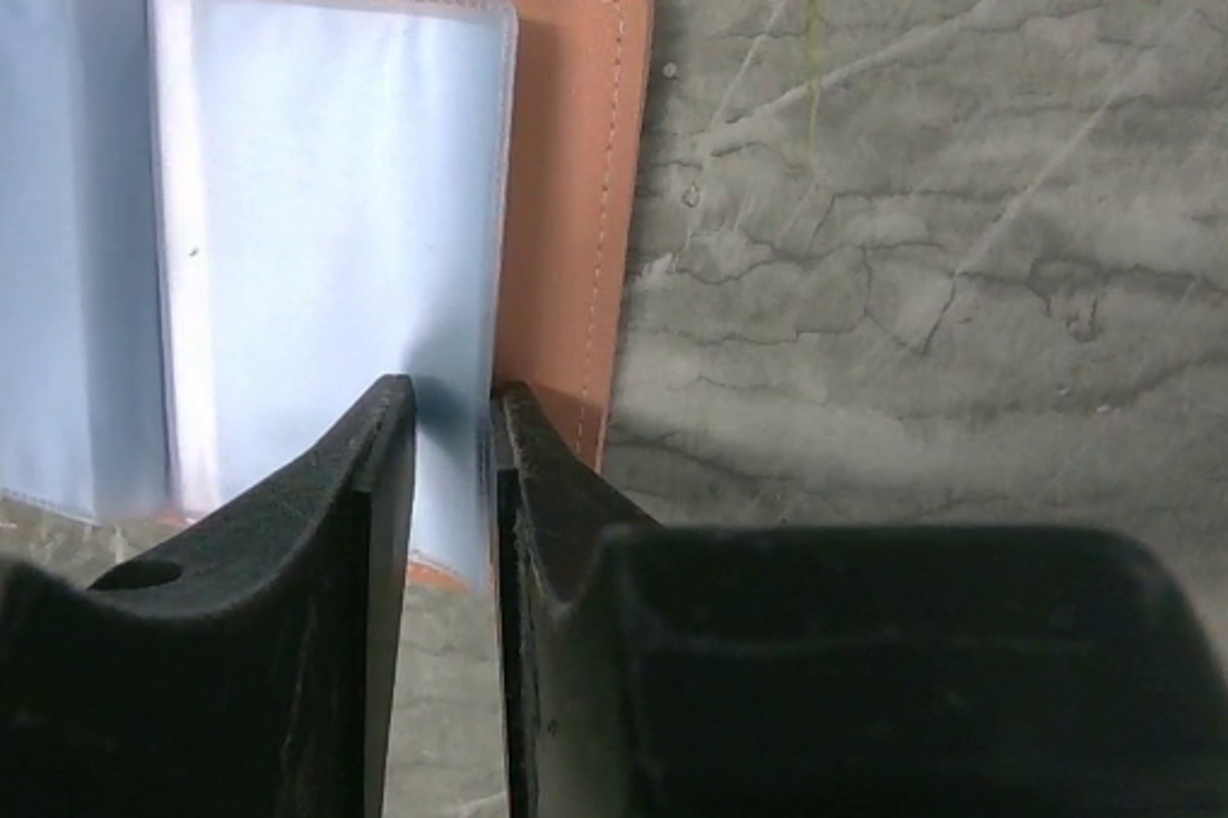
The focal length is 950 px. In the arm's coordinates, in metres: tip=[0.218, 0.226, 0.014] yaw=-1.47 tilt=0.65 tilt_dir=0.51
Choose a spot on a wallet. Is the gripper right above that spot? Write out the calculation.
Wallet: at (124, 196)
Spot straight below the gripper: (468, 392)
Gap right in the image ~ -0.055 m
Gap up in the image ~ 0.030 m
Image right, in the arm's axes = (cos(yaw), sin(yaw)) = (cos(-1.47), sin(-1.47)) = (0.101, -0.995)
Image up, in the arm's axes = (-sin(yaw), cos(yaw)) = (0.995, 0.101)
Move = gap right * image right + gap up * image up = -0.055 * (0.101, -0.995) + 0.030 * (0.995, 0.101) = (0.024, 0.058) m
Goal = tip + move = (0.218, 0.226) + (0.024, 0.058) = (0.242, 0.284) m
Distance to move = sqrt(0.024**2 + 0.058**2) = 0.063 m
Lined up (within 0.02 m)? 0.063 >= 0.02, so no
